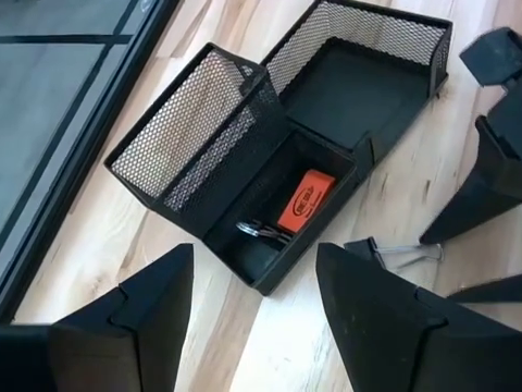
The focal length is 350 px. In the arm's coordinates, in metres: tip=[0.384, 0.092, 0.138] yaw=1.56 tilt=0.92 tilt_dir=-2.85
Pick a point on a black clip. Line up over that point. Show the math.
Black clip: pixel (256, 230)
Where the gripper would land: (323, 330)
Offset right in the picture ≈ -0.038 m
Offset up in the picture ≈ 0.071 m
Picture right, in the arm's axes = (cos(yaw), sin(yaw)) = (cos(1.56), sin(1.56)) = (0.011, 1.000)
Picture up, in the arm's axes = (-sin(yaw), cos(yaw)) = (-1.000, 0.011)
Move = offset right × picture right + offset up × picture up = -0.038 × (0.011, 1.000) + 0.071 × (-1.000, 0.011) = (-0.071, -0.037) m
New position = tip + move = (0.384, 0.092) + (-0.071, -0.037) = (0.313, 0.055) m
Distance to move = √((-0.071)² + (-0.037)²) = 0.080 m
Already lined up (within 0.02 m)? 0.080 ≥ 0.02, so no
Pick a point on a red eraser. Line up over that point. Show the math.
Red eraser: pixel (307, 198)
Where the gripper would land: (323, 330)
Offset right in the picture ≈ 0.003 m
Offset up in the picture ≈ 0.088 m
Picture right, in the arm's axes = (cos(yaw), sin(yaw)) = (cos(1.56), sin(1.56)) = (0.011, 1.000)
Picture up, in the arm's axes = (-sin(yaw), cos(yaw)) = (-1.000, 0.011)
Move = offset right × picture right + offset up × picture up = 0.003 × (0.011, 1.000) + 0.088 × (-1.000, 0.011) = (-0.088, 0.004) m
New position = tip + move = (0.384, 0.092) + (-0.088, 0.004) = (0.296, 0.096) m
Distance to move = √((-0.088)² + 0.004²) = 0.088 m
Already lined up (within 0.02 m)? 0.088 ≥ 0.02, so no
